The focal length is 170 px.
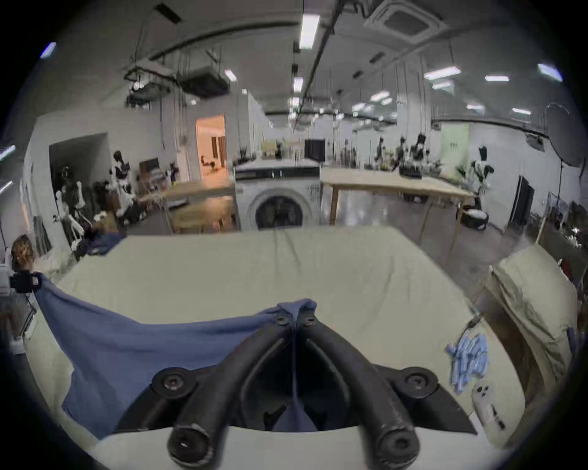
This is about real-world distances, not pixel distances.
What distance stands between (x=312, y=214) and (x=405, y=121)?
19.853 feet

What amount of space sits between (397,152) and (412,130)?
5.012 feet

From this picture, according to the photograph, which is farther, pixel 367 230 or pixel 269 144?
pixel 269 144

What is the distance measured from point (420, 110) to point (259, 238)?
6.93 m

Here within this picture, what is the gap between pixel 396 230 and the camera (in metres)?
0.83

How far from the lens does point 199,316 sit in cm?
39.3

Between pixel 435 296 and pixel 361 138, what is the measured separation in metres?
7.61

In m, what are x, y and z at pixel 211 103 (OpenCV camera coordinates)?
(-2.828, -4.503, 4.417)

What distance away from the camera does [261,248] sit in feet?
2.31

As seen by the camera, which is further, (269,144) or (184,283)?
(269,144)

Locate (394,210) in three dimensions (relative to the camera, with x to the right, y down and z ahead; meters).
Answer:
(1.873, -0.460, 2.869)

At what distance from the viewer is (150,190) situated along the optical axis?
330.3 centimetres

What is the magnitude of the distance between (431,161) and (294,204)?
3771mm

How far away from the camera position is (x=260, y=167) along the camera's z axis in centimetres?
107.7

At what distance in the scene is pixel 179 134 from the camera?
173.06 inches

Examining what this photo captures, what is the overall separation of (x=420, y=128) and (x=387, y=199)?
144.19 inches

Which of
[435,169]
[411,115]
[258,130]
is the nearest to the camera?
[435,169]

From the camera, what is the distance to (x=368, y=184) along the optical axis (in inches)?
43.61

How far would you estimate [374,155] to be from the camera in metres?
6.19

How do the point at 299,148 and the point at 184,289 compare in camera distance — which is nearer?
the point at 184,289

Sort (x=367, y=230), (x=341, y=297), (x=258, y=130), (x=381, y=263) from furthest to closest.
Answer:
(x=258, y=130), (x=367, y=230), (x=381, y=263), (x=341, y=297)

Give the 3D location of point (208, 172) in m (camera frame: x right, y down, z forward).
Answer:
(-3.300, -2.401, 5.908)

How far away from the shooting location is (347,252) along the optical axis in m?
0.66
